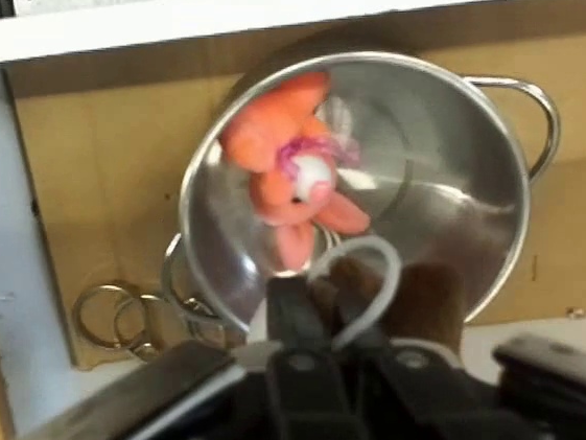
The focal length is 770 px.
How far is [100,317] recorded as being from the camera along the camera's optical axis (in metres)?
0.343

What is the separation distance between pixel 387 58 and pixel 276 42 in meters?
0.062

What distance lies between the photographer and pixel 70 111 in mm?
310

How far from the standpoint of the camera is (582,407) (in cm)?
12.0

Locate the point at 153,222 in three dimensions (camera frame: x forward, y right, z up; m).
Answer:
(0.330, -0.061, -0.001)

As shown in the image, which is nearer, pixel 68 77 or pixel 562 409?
pixel 562 409

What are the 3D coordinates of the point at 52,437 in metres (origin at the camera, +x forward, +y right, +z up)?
(0.102, -0.033, -0.030)

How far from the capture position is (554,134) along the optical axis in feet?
1.070

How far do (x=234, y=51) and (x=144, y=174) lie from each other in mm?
64

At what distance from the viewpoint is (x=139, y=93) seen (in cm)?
31.0

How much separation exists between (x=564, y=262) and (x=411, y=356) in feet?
0.788

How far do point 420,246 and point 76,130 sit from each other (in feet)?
0.493

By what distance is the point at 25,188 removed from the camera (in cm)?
31.6

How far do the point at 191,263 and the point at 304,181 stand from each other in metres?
0.054

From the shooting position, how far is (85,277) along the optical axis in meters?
0.336

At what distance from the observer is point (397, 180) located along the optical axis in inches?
12.68

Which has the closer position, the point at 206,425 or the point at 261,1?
the point at 206,425

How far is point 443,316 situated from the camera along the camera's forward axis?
15.5 cm

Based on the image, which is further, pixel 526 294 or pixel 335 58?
pixel 526 294

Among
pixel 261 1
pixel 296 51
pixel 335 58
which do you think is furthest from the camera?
pixel 296 51

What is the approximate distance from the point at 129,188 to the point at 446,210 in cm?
13.2

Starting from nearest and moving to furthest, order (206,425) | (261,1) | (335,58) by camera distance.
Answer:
(206,425)
(261,1)
(335,58)

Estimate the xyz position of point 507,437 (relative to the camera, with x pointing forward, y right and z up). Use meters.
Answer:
(0.101, 0.027, -0.028)
